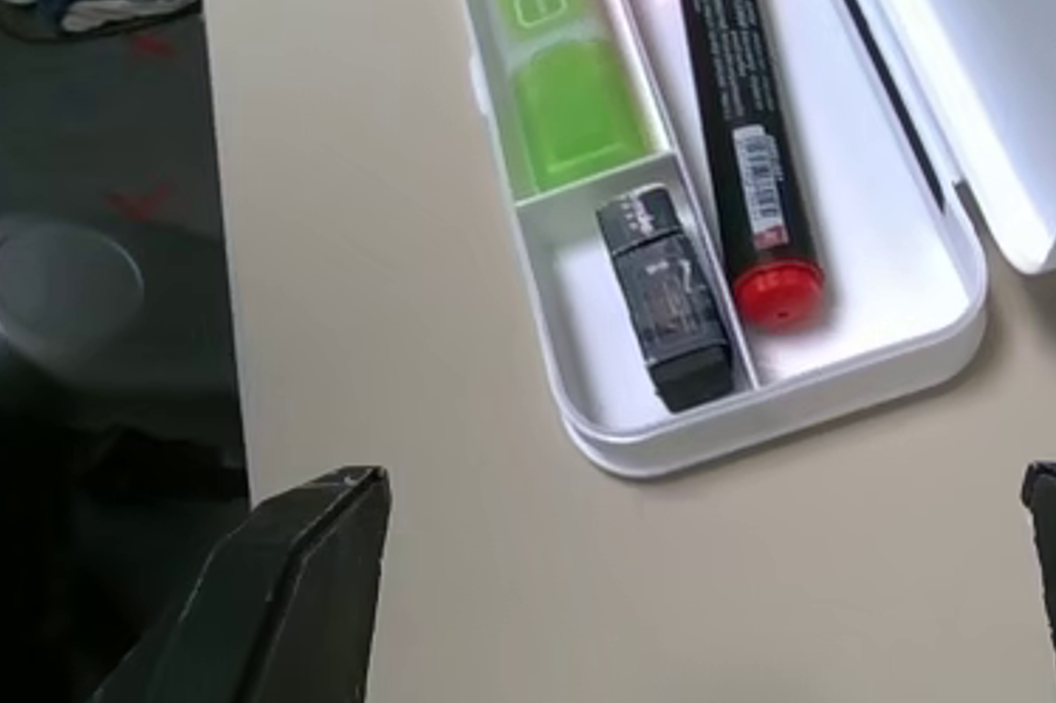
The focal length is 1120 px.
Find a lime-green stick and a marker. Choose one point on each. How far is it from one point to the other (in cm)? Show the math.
Lime-green stick: at (577, 125), depth ≈ 24.4 cm
Marker: at (766, 238), depth ≈ 21.9 cm
Gap across the image ≈ 4.8 cm
Depth gap = 24.4 − 21.9 = 2.5 cm
Distance = √(gap across the image² + depth gap²) = √(4.8² + 2.5²) = 5.4 cm
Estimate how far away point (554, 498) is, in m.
0.222
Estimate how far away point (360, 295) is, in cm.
25.4
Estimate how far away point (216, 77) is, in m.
0.293
